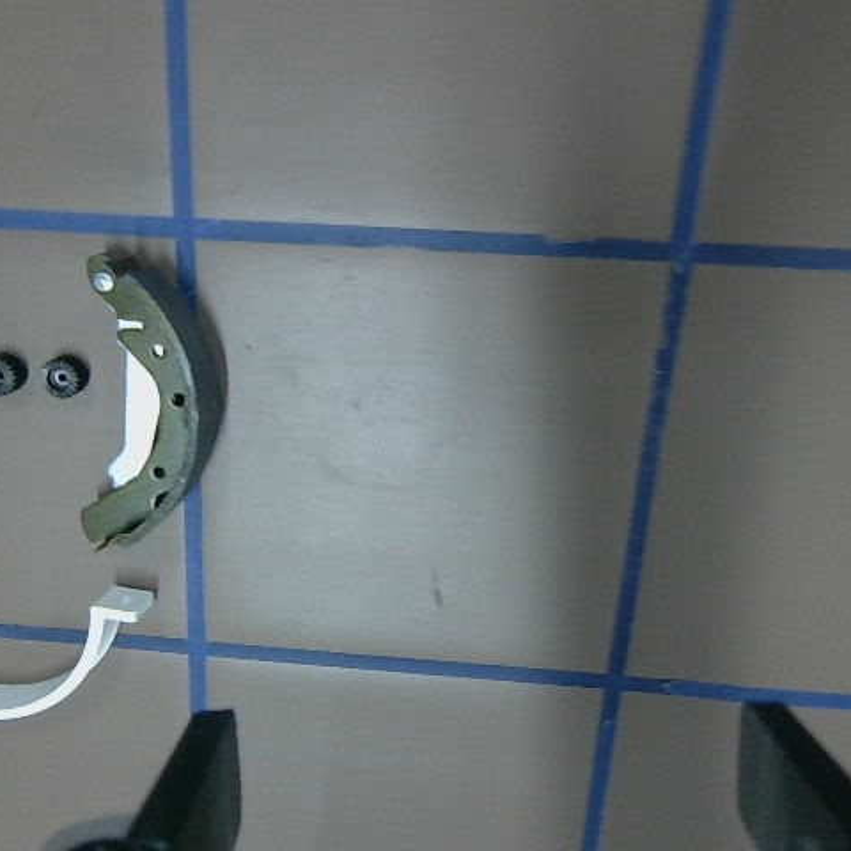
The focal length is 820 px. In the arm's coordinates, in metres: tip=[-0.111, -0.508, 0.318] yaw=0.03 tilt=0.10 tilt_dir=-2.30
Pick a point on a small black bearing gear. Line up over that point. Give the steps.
Small black bearing gear: at (2, 371)
Where the gripper would land: (483, 429)
Gap right in the image ≈ -0.263 m
Gap up in the image ≈ 0.040 m
Image right, in the arm's axes = (cos(yaw), sin(yaw)) = (cos(0.03), sin(0.03)) = (1.000, 0.030)
Image up, in the arm's axes = (-sin(yaw), cos(yaw)) = (-0.030, 1.000)
Move = gap right × image right + gap up × image up = -0.263 × (1.000, 0.030) + 0.040 × (-0.030, 1.000) = (-0.264, 0.032) m
Target = tip + move = (-0.111, -0.508) + (-0.264, 0.032) = (-0.375, -0.476) m
Length of the move = √((-0.264)² + 0.032²) = 0.266 m
Already lined up (within 0.02 m)? 0.266 ≥ 0.02, so no
